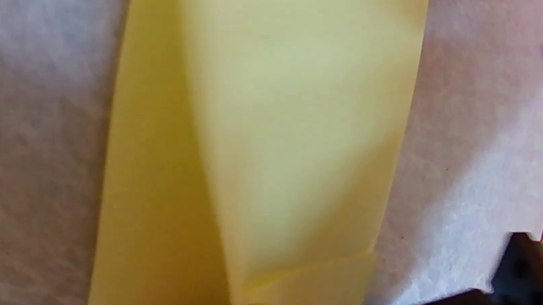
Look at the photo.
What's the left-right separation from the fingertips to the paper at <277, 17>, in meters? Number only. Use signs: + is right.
0.017

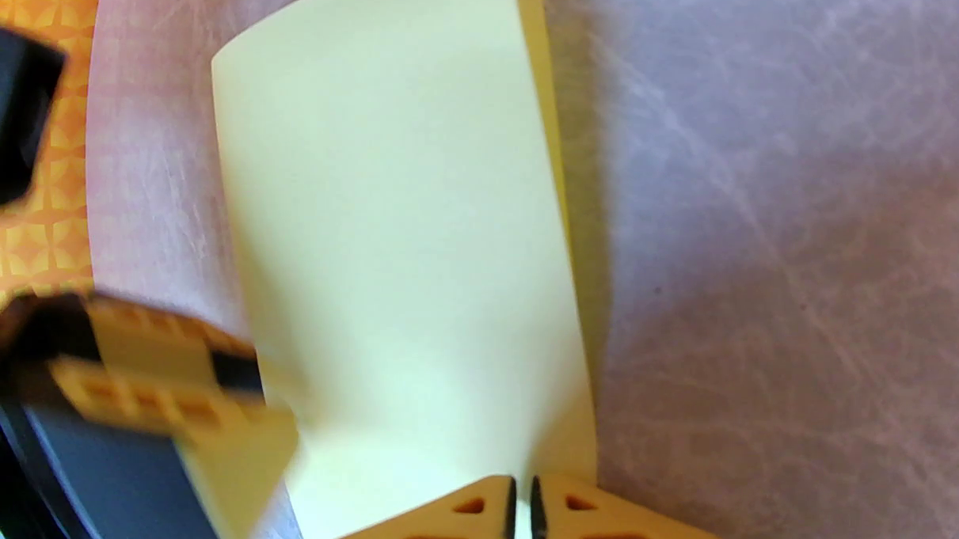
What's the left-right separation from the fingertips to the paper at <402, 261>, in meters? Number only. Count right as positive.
-0.024

